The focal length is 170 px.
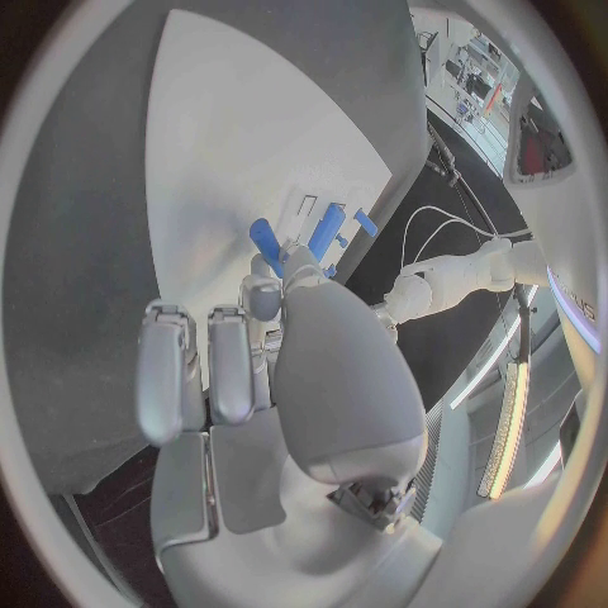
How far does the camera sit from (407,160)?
292mm

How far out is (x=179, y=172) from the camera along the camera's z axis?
2.54 inches

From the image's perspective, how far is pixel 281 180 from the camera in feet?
0.391

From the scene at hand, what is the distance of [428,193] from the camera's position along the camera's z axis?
0.520m

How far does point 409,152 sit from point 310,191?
320mm

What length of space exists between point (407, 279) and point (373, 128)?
1.035 feet

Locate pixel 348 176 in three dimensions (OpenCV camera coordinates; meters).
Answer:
(0.062, -0.122, 0.179)

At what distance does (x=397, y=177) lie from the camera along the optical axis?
0.317 meters

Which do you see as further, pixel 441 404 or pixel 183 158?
pixel 441 404

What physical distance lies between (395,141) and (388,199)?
0.654ft

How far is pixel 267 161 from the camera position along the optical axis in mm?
99

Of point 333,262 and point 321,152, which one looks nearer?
point 321,152

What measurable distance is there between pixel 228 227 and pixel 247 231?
0.064ft

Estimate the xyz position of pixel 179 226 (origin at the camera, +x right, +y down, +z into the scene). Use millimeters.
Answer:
(-70, -36, 83)

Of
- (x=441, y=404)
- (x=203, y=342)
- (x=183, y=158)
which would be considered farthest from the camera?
(x=441, y=404)

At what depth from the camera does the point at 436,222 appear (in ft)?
1.764

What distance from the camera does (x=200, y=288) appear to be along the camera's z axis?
130 mm

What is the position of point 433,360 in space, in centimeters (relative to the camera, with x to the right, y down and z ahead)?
(85.1, 28.8, 84.3)

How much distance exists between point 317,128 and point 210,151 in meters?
0.083

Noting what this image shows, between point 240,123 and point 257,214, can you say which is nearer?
point 240,123

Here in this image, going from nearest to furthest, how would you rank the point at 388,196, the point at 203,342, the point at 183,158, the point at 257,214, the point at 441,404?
the point at 183,158, the point at 257,214, the point at 203,342, the point at 388,196, the point at 441,404

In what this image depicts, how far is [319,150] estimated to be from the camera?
0.402 feet

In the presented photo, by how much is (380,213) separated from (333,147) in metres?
0.355
